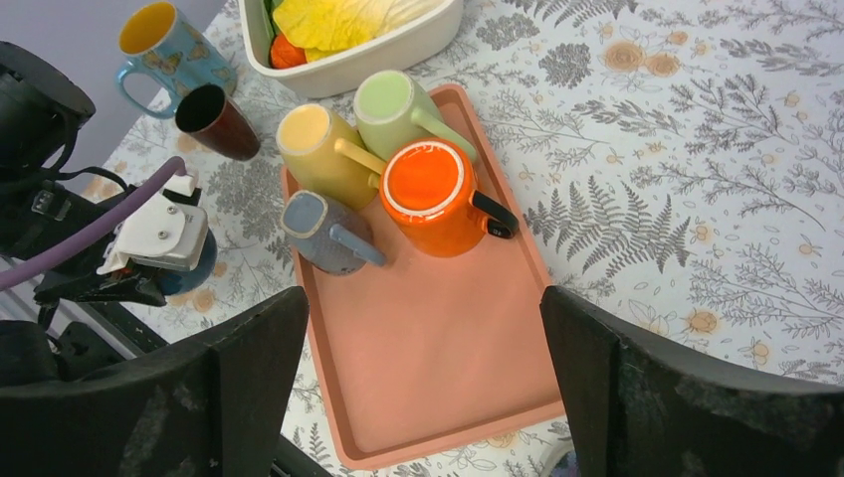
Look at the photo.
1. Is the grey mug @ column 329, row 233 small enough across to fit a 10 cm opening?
Yes.
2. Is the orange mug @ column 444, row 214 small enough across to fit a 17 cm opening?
Yes.
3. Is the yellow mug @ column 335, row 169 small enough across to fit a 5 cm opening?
No.
